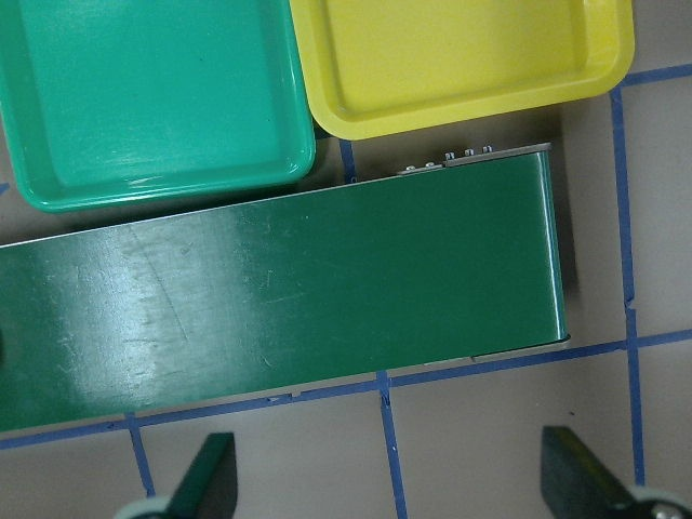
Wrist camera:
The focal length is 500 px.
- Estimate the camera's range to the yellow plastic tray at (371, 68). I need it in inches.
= 16.7
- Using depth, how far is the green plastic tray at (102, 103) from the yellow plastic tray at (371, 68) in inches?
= 9.1
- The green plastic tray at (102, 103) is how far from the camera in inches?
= 16.8
